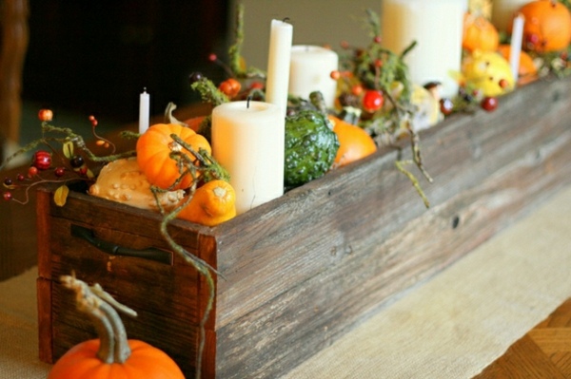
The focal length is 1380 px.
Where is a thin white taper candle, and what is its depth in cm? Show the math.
Location: (516, 45)
Edges: (515, 81), (519, 14)
Span in the image = √((519 − 515)² + (81 − 14)²) = 67 px
Actual span ≈ 10.1 cm
Depth = focal length × actual span ÷ span in the image = 1380 × 10.1 ÷ 67 = 208.0 cm
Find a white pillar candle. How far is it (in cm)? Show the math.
Location: (250, 150)
Edges: (242, 101), (260, 204)
Span in the image = √((260 − 242)² + (204 − 101)²) = 105 px
Actual span ≈ 11.5 cm
Depth = focal length × actual span ÷ span in the image = 1380 × 11.5 ÷ 105 = 151.1 cm
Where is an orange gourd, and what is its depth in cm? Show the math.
Location: (162, 152)
Edges: (150, 182), (185, 126)
Span in the image = √((185 − 150)² + (182 − 126)²) = 66 px
Actual span ≈ 7.0 cm
Depth = focal length × actual span ÷ span in the image = 1380 × 7.0 ÷ 66 = 146.4 cm
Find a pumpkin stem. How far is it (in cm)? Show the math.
Location: (102, 318)
Edges: (74, 275), (126, 360)
Span in the image = √((126 − 74)² + (360 − 275)²) = 100 px
Actual span ≈ 9.6 cm
Depth = focal length × actual span ÷ span in the image = 1380 × 9.6 ÷ 100 = 132.5 cm
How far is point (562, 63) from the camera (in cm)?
222.3
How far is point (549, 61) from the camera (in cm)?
219.7
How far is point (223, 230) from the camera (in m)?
1.415
